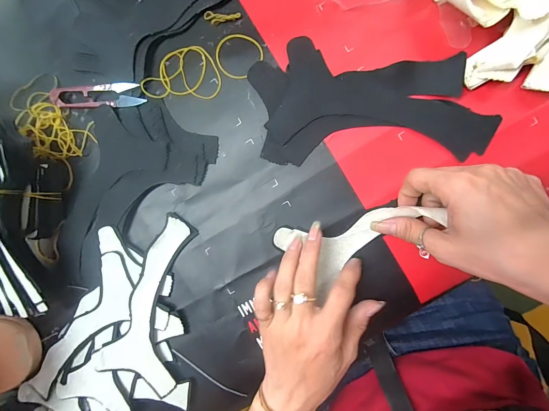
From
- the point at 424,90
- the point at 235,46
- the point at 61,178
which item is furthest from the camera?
the point at 61,178

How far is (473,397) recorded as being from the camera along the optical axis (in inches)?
11.89

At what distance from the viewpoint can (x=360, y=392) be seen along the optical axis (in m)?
0.346

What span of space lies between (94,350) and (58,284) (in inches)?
3.34

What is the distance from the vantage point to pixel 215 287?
0.968ft

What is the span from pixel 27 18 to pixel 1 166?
6.82 inches

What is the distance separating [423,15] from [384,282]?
24.5 centimetres

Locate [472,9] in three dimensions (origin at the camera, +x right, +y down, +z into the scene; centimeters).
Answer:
(14.5, -14.4, 20.9)

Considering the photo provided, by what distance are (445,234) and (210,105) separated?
24.0 cm

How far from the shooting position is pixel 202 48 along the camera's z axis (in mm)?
284

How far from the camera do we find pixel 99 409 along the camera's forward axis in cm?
30.8

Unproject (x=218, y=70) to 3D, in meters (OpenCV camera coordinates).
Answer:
(-0.056, -0.133, 0.281)

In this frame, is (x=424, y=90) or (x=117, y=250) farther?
(x=117, y=250)

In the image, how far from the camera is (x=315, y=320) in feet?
0.743

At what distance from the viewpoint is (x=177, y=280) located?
301 mm

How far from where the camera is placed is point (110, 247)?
299mm

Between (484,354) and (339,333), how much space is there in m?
0.229

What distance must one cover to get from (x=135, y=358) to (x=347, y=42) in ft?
1.252

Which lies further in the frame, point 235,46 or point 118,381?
point 118,381

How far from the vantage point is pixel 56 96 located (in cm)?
29.8

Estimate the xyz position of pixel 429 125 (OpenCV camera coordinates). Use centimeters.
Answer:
(13.9, -7.2, 25.6)

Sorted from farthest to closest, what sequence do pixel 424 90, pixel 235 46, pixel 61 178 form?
pixel 61 178 > pixel 235 46 > pixel 424 90

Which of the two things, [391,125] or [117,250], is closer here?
[391,125]
